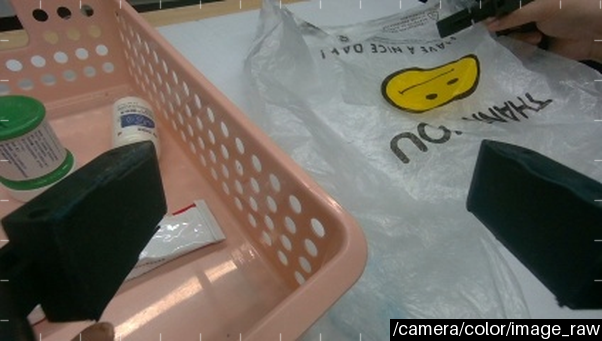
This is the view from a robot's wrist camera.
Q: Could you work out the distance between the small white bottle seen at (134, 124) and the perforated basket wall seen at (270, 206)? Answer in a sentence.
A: A straight line from the small white bottle seen at (134, 124) to the perforated basket wall seen at (270, 206) would be 12.5 centimetres long.
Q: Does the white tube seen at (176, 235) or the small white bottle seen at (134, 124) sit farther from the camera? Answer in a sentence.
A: As for the white tube seen at (176, 235) and the small white bottle seen at (134, 124), the farther away is the small white bottle.
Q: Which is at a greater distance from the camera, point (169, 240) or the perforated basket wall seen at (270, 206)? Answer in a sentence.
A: For point (169, 240) versus the perforated basket wall seen at (270, 206), the deeper object is point (169, 240).
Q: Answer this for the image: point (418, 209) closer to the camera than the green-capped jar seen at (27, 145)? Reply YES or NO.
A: NO
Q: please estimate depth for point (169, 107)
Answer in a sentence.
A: Point (169, 107) lies at roughly 22.3 centimetres from the camera.
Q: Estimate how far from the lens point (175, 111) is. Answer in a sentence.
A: The camera is separated from point (175, 111) by 21.7 centimetres.
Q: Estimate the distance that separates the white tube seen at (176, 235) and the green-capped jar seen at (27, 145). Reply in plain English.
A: Straight-line distance, the white tube seen at (176, 235) to the green-capped jar seen at (27, 145): 9.8 centimetres.
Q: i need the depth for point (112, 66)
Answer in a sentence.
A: The image puts point (112, 66) at a depth of 27.3 centimetres.
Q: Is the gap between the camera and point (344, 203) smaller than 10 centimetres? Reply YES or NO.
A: NO
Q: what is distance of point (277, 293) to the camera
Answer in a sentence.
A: The z-distance from the camera to point (277, 293) is 17.5 centimetres.
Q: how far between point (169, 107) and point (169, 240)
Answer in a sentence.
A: Measured in 3D, the distance from point (169, 107) to point (169, 240) is 9.9 centimetres.
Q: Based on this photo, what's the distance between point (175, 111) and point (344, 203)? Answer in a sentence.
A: The vector from point (175, 111) to point (344, 203) has a length of 13.8 centimetres.
